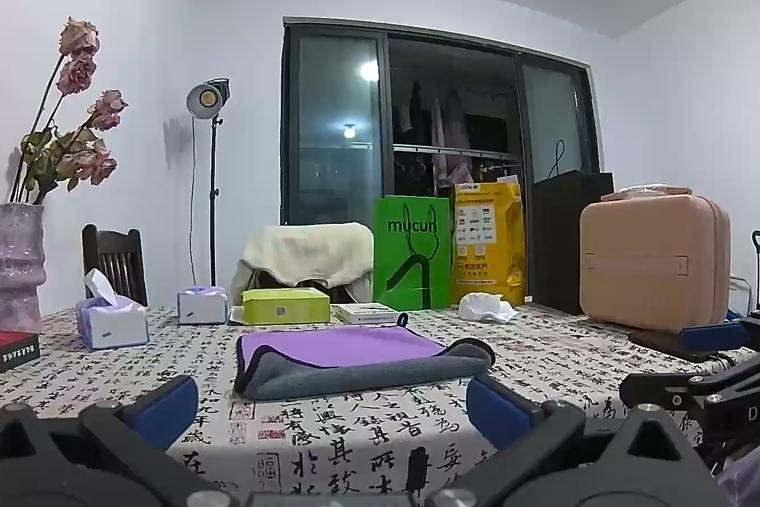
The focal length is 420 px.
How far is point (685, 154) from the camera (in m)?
2.273
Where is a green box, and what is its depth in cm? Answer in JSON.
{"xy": [412, 228], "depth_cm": 97.0}
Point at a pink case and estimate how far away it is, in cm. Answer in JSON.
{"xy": [653, 256], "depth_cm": 55.6}
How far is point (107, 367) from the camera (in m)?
0.481
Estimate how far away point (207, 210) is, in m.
2.089
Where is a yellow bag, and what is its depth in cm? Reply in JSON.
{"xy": [490, 241], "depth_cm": 97.2}
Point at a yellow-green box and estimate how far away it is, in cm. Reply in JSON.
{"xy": [265, 304], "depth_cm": 80.4}
